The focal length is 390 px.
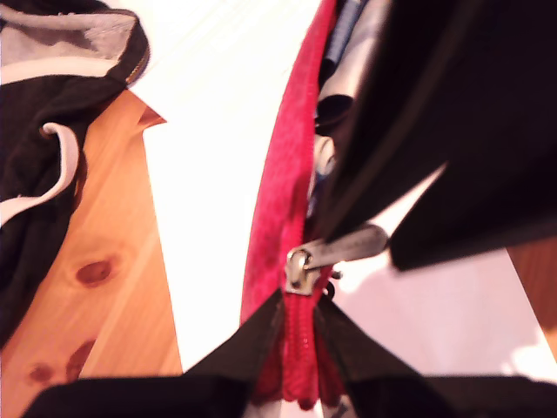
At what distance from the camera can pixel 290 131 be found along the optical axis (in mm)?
134

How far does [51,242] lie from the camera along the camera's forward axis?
0.867 feet

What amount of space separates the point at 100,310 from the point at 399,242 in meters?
0.22

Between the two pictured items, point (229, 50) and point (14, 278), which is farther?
point (229, 50)

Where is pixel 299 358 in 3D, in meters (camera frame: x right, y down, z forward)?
(0.004, 0.039, 0.107)

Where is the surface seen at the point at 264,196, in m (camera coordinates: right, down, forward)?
(-0.007, -0.006, 0.142)

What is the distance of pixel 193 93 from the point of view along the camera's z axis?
297 millimetres

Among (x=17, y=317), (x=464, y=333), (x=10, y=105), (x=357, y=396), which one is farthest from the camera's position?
(x=10, y=105)

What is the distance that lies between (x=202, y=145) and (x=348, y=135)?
0.22 metres

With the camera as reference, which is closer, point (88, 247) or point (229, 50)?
point (88, 247)

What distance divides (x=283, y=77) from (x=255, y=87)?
2.2cm

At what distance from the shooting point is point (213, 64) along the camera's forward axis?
30.3cm

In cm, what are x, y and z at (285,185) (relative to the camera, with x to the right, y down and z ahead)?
(0.0, -0.9, 12.9)

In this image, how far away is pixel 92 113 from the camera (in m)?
0.29

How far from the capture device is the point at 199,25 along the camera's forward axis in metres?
0.32

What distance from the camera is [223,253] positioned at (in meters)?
0.26

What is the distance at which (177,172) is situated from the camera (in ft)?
0.92

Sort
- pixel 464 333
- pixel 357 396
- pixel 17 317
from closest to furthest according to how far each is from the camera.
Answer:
pixel 357 396, pixel 464 333, pixel 17 317

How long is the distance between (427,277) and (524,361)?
0.07 metres

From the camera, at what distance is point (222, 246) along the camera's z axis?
26.1 cm

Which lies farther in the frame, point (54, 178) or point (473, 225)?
point (54, 178)

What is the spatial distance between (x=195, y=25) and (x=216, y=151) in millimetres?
112

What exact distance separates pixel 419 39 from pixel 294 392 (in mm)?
89
